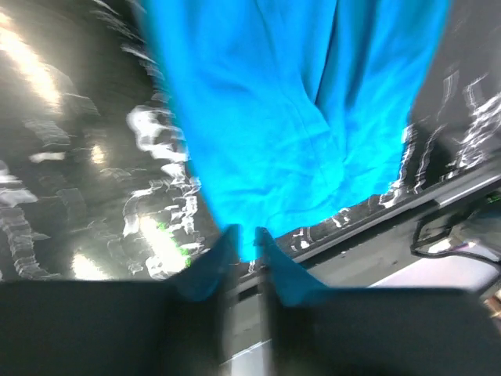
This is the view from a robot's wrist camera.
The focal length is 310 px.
<question>Say whether the teal cloth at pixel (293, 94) is left of the gripper.
[A] No
[B] Yes</question>
<answer>A</answer>
<question>What's the approach distance from the fingertips to the teal cloth?
[A] 13.8 centimeters
[B] 8.4 centimeters</question>
<answer>B</answer>
